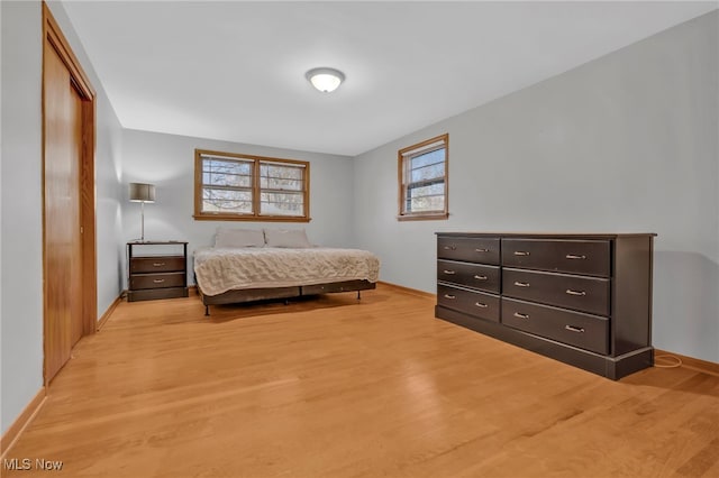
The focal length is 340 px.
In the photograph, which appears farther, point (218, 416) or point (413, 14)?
point (413, 14)

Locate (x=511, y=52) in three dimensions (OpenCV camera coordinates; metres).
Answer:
(1.20, -1.48, 2.70)

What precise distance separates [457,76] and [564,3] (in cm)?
107

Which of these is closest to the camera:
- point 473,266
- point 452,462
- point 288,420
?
point 452,462

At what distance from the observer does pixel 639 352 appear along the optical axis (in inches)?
87.9

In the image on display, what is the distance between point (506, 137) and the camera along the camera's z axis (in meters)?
3.56

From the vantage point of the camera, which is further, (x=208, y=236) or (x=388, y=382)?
(x=208, y=236)

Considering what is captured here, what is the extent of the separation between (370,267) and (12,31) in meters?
3.53

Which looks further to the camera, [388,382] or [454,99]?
[454,99]

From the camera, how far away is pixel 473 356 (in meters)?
2.44

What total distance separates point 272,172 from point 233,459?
5.02 m

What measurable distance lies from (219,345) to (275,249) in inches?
74.8

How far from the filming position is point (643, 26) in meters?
2.37

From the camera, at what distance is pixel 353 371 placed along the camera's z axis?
7.06 ft

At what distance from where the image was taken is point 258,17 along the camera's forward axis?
228 centimetres

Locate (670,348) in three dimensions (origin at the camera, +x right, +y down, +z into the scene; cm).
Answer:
(217, 76, 238)

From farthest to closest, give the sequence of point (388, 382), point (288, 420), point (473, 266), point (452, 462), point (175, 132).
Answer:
point (175, 132) → point (473, 266) → point (388, 382) → point (288, 420) → point (452, 462)

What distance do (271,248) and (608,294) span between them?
150 inches

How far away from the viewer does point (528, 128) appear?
11.0 feet

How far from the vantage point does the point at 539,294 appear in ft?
8.39

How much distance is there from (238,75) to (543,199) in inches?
120

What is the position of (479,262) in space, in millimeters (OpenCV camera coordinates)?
(1079, 208, 3078)

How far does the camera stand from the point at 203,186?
208 inches
